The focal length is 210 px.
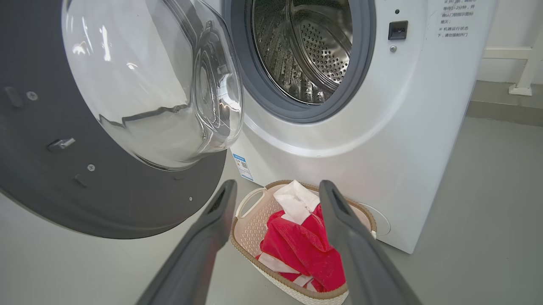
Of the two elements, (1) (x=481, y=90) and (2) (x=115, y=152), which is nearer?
(2) (x=115, y=152)

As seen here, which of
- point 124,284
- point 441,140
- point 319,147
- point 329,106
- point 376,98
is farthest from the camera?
point 124,284

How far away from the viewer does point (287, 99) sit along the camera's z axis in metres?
0.512

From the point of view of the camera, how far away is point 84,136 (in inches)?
7.82

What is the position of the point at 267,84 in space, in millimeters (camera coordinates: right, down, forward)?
(-8, -173, 531)

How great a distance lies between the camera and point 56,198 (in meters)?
0.180

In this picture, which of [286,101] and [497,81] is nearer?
[286,101]

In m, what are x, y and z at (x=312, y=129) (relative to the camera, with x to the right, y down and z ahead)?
(0.090, -0.050, 0.460)

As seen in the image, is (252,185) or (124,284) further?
(252,185)

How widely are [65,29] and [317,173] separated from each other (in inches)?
18.40

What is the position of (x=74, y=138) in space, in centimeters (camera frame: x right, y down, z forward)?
(-18.5, -1.3, 19.1)

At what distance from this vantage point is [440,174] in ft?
1.028

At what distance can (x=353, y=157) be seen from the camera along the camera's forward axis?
0.405 metres

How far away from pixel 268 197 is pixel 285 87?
288 mm

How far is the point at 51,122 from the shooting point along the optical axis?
17.5 centimetres

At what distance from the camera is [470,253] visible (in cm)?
43.9

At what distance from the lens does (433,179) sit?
1.061 feet

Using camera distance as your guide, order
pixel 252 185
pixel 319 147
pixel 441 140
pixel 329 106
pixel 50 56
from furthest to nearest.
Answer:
pixel 252 185
pixel 319 147
pixel 329 106
pixel 441 140
pixel 50 56

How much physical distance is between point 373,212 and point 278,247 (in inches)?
8.46

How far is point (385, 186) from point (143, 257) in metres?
0.698

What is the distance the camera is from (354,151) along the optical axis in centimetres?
39.5

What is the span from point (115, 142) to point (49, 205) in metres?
0.081

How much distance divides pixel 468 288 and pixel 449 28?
48.0 centimetres
